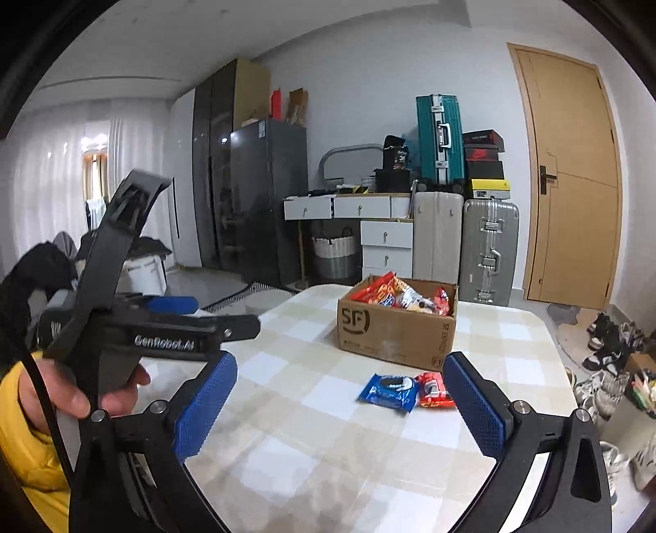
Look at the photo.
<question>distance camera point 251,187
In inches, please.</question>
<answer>Somewhere near 78.8 inches.</answer>
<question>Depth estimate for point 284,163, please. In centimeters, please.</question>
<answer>Depth: 195.6 centimeters.</answer>
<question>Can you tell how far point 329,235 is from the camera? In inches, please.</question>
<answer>Depth: 88.4 inches.</answer>
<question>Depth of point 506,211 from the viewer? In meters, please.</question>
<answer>The camera is 1.211 meters from point 506,211.</answer>
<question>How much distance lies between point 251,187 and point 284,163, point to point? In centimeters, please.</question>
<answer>It comes to 35.7 centimeters.</answer>
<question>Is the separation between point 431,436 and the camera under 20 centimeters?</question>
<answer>No.</answer>
